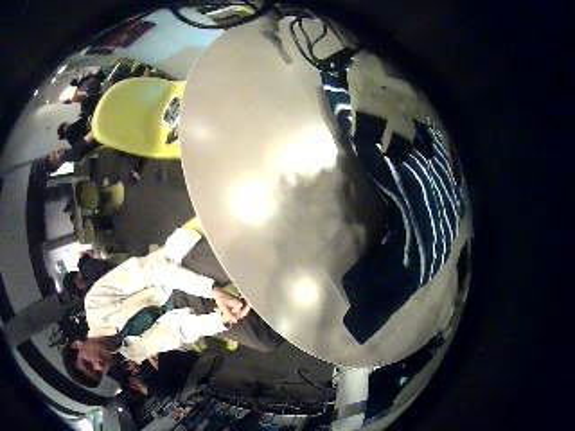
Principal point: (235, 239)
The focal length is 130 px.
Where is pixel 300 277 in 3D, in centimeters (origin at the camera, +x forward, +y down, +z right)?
(15.0, 4.7, 8.1)

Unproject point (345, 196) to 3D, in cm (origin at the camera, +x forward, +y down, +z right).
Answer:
(10.9, -4.3, 11.4)

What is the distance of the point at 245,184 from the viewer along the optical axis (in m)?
0.153

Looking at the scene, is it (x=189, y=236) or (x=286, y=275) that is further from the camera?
(x=189, y=236)

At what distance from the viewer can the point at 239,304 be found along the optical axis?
0.424 metres

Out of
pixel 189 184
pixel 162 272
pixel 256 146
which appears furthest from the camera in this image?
pixel 162 272

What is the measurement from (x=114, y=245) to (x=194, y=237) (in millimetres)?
3015

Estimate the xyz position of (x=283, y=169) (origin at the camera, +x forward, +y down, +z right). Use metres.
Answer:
(0.131, -0.075, 0.053)

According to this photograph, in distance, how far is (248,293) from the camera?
19.0cm

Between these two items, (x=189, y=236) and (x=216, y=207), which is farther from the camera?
(x=189, y=236)

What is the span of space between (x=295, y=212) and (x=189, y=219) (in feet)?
3.935

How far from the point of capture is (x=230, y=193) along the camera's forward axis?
16.4cm

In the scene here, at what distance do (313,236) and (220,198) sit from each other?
4.84 inches

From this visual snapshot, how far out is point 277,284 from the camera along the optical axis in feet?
0.546

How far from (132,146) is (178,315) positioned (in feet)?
2.783

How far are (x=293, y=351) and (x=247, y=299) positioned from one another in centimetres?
149.1

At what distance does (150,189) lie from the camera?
1395 mm

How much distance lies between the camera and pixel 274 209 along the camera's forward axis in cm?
14.6

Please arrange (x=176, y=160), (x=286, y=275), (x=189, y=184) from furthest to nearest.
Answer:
1. (x=176, y=160)
2. (x=189, y=184)
3. (x=286, y=275)

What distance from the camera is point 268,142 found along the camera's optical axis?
128mm

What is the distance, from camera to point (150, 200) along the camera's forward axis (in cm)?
143.9

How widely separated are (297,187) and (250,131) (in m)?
0.087

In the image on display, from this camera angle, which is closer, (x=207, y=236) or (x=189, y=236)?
(x=207, y=236)
